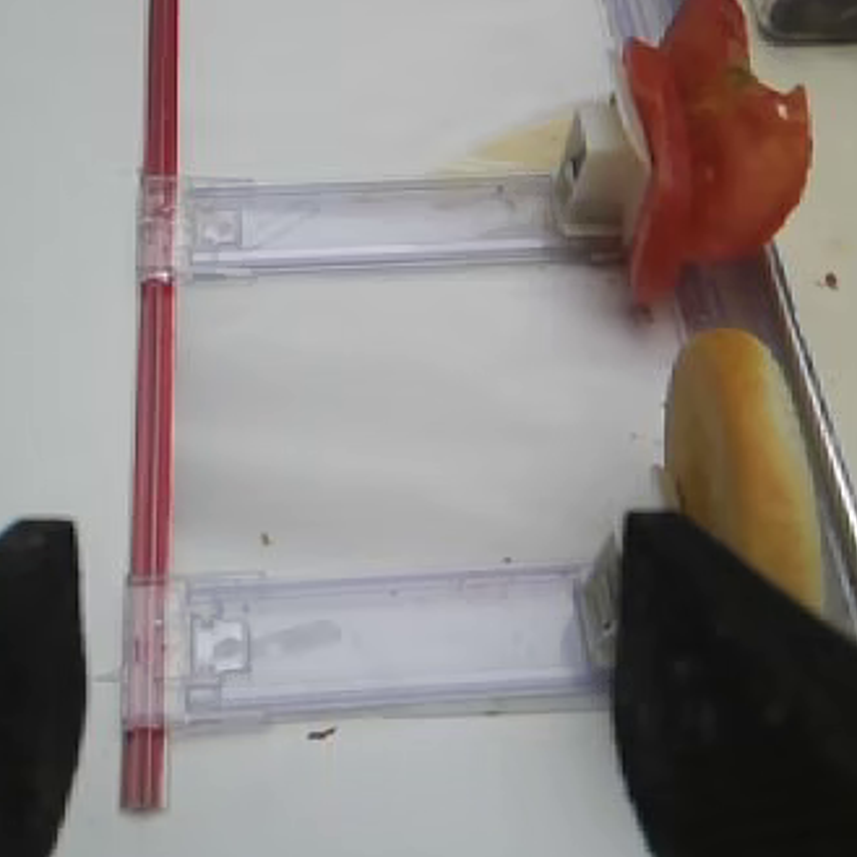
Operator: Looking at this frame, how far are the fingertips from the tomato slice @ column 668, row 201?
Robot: 25.1 cm
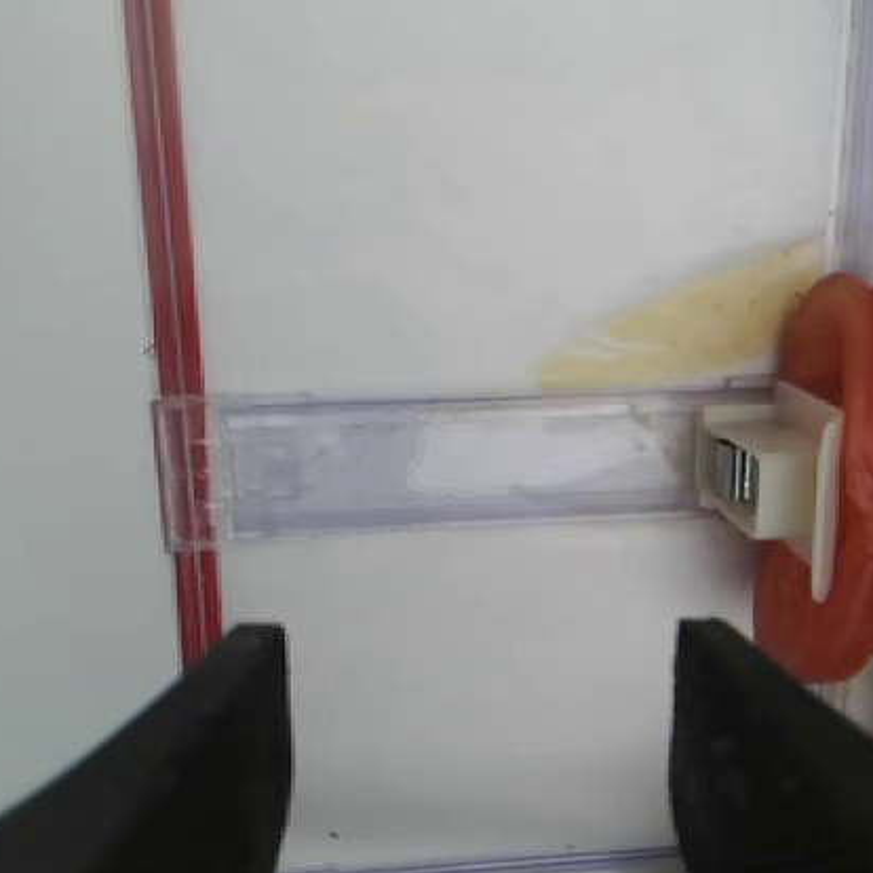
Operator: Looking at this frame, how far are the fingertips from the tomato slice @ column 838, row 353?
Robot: 14.1 cm
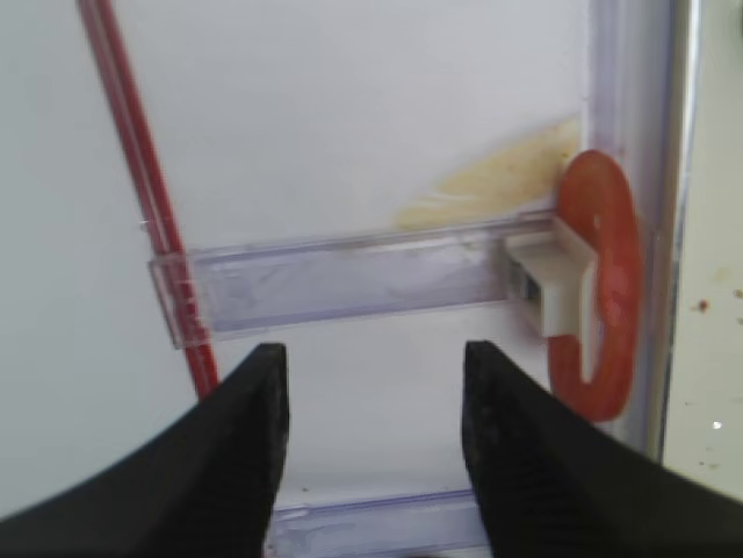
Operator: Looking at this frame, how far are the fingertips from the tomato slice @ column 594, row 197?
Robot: 10.2 cm
